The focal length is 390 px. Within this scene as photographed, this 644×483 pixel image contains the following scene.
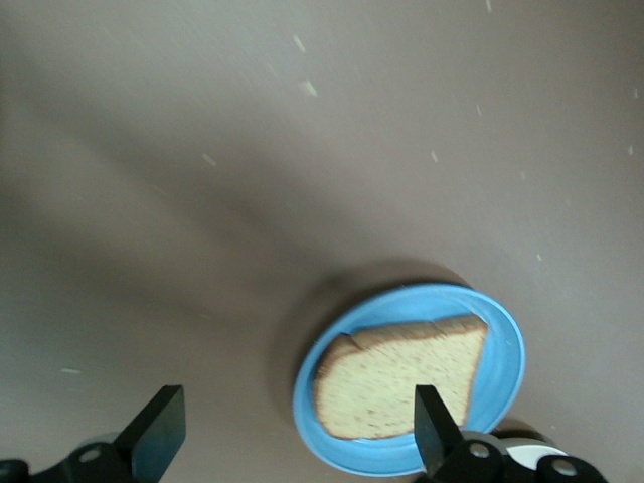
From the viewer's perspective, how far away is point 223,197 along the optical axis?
0.25 metres

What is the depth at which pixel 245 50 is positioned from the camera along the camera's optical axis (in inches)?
8.56

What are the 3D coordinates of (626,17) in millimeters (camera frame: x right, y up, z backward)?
(196, 148, -253)

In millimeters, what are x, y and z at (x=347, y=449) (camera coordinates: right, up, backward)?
(19, -176, -335)

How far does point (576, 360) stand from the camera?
1.243 ft

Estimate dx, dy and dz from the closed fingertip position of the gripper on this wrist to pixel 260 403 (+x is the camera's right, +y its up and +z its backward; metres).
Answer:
(-0.043, -0.067, -0.155)

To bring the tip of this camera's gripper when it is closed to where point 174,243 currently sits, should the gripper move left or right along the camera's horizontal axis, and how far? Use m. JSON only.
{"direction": "left", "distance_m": 0.087}

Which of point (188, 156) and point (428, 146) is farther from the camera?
point (428, 146)

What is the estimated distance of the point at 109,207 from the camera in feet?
0.77

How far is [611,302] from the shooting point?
356mm

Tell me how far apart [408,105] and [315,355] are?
189mm

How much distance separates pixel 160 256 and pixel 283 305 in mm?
91

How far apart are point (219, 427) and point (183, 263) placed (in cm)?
15.2

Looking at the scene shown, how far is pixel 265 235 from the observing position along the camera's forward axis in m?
0.26

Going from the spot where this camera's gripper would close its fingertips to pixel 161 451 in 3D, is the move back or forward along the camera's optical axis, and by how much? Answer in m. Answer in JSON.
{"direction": "back", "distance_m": 0.036}

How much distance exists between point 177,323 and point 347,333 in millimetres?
124

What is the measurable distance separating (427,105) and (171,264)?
7.74 inches

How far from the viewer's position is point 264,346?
29.8 centimetres

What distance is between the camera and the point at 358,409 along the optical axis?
0.31 metres

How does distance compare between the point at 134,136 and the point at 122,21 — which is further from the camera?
the point at 134,136

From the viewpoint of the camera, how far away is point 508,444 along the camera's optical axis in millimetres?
387

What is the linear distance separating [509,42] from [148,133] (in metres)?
0.23

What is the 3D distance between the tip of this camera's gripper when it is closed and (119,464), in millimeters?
78

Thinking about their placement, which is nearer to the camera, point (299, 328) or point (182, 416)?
point (182, 416)

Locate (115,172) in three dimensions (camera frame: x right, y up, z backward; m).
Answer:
(-0.124, 0.043, -0.229)

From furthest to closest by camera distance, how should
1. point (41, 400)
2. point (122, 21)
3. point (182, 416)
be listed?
point (41, 400)
point (122, 21)
point (182, 416)

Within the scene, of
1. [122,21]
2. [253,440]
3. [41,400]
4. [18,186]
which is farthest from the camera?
[253,440]
